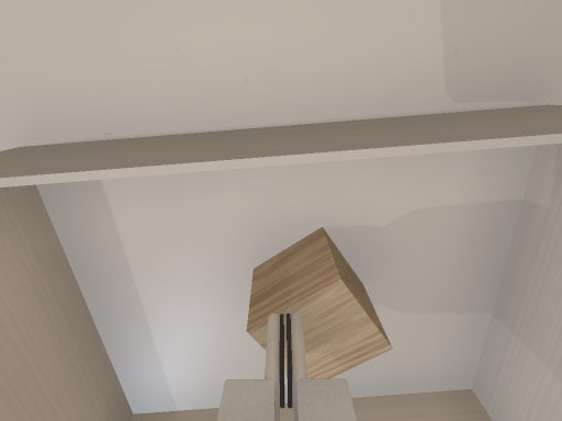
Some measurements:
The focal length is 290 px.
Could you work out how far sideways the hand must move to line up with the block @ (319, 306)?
1.4 cm to the right.
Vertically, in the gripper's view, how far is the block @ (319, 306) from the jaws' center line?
1.2 cm up.
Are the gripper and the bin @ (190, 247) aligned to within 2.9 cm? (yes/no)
No.
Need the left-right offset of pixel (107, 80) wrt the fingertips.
8.1 cm to the left.
